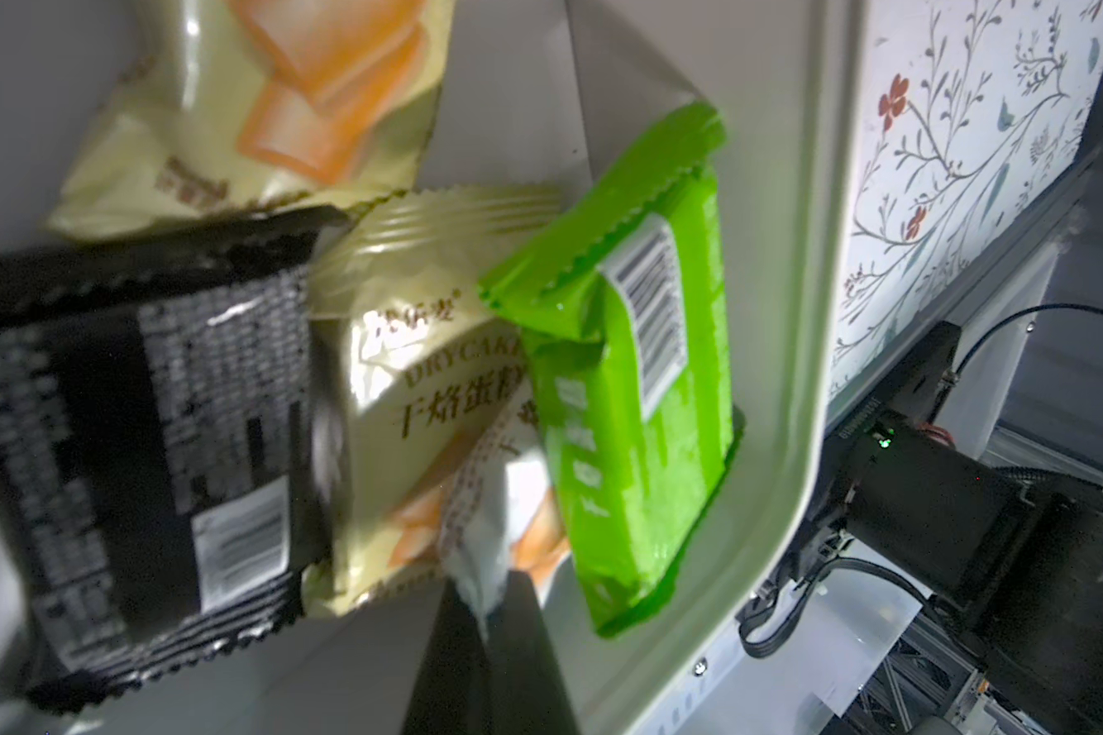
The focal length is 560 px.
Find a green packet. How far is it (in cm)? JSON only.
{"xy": [609, 291], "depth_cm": 8.6}
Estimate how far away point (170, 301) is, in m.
0.069
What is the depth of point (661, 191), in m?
0.090
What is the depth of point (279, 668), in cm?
12.6
